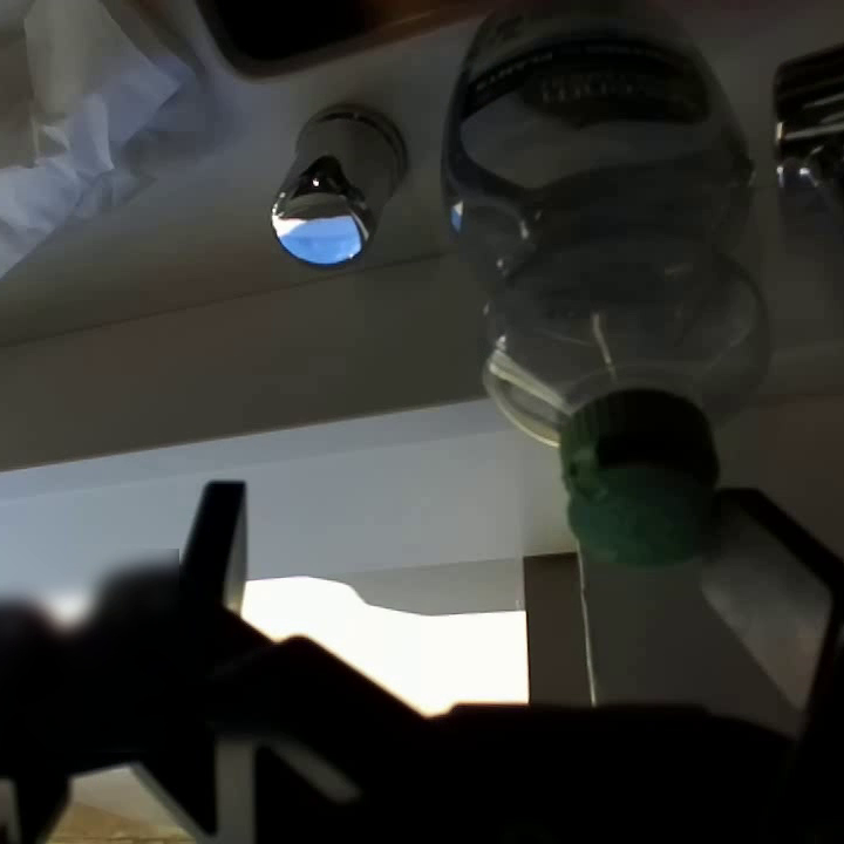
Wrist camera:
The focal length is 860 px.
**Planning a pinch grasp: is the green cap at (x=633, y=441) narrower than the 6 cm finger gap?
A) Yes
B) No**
A) Yes

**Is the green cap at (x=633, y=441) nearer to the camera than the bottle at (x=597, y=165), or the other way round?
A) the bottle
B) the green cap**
B) the green cap

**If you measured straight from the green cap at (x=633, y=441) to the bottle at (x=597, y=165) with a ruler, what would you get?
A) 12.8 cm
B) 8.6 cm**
B) 8.6 cm

